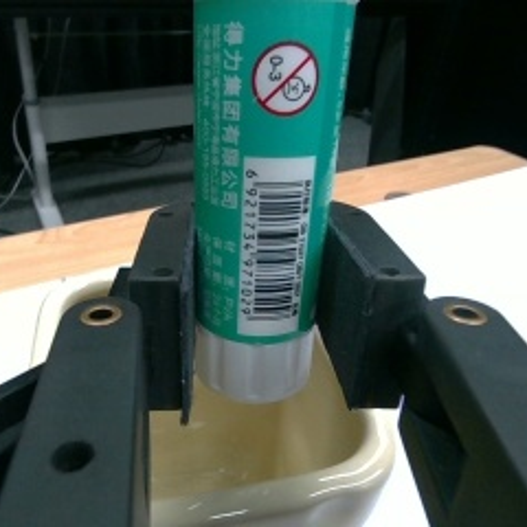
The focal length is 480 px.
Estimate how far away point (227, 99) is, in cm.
7.7
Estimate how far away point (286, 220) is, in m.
0.09
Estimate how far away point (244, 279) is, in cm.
9.1
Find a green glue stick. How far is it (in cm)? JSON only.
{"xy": [271, 49], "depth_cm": 7.2}
